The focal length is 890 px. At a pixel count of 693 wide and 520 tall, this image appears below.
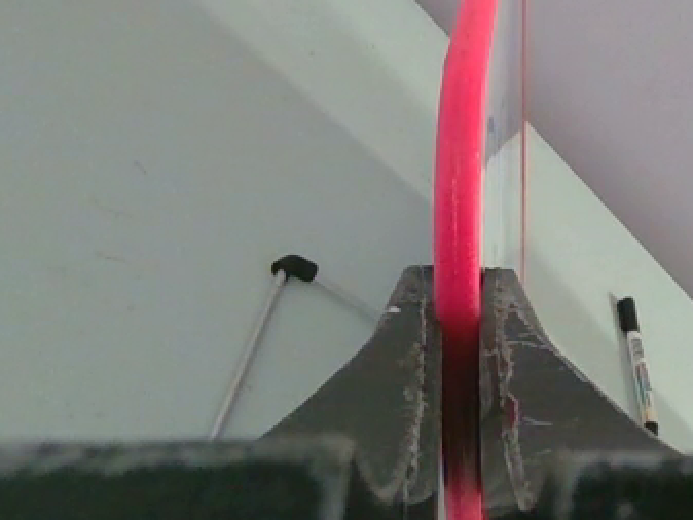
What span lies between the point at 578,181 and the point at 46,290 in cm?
57.1

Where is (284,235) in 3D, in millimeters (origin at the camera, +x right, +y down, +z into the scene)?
(-31, -14, 493)

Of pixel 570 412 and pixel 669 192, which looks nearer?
pixel 570 412

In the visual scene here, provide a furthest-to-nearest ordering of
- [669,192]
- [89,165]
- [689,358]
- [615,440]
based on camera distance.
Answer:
[669,192]
[689,358]
[89,165]
[615,440]

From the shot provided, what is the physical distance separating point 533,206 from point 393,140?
0.152 meters

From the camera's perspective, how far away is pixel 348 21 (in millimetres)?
733

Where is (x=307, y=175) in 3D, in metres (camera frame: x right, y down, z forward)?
(-0.022, -0.052, 0.544)

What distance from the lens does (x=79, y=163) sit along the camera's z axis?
434 mm

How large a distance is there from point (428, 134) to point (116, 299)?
0.352 metres

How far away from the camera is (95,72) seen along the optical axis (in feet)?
1.595

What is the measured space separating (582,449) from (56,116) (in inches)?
16.14

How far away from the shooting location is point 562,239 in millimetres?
718

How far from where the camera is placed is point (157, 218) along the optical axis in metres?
0.440

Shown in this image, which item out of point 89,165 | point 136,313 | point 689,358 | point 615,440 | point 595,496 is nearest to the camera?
point 595,496

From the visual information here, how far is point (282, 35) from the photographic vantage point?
2.101ft

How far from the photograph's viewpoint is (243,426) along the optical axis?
392 mm

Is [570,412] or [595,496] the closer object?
[595,496]

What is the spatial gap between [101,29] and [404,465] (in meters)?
0.488

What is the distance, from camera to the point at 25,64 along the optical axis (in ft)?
1.492

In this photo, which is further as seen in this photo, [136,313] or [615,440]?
[136,313]

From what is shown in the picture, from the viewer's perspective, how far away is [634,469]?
34 mm

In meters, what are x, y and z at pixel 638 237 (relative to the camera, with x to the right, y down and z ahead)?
(0.290, -0.022, 0.848)

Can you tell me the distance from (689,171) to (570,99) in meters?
0.136
